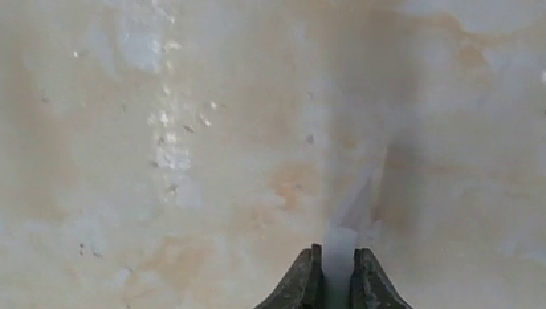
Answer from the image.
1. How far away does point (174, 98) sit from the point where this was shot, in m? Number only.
0.16
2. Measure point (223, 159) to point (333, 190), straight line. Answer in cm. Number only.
3
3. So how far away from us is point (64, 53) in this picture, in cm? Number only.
17
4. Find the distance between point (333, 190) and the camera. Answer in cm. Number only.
16
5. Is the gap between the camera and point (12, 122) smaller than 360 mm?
yes
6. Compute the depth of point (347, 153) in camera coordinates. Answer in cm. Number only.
15
